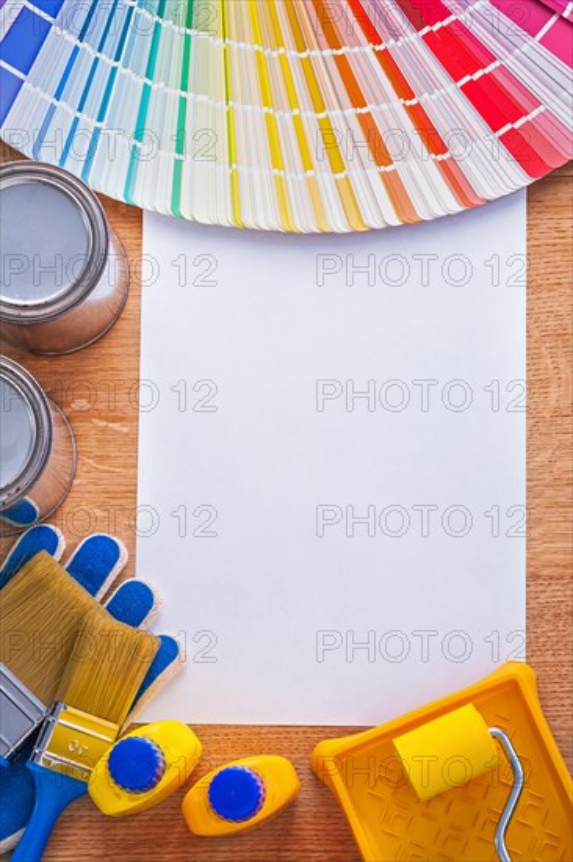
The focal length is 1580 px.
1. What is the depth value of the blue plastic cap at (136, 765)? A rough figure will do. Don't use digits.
Thirty-one inches.
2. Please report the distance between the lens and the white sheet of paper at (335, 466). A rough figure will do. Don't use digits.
Thirty-three inches.
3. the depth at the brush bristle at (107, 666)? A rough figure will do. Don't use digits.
Thirty-two inches.
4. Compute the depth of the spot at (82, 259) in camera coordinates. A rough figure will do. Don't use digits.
Thirty-two inches.
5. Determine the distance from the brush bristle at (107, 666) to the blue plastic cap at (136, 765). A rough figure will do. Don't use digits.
Two inches.
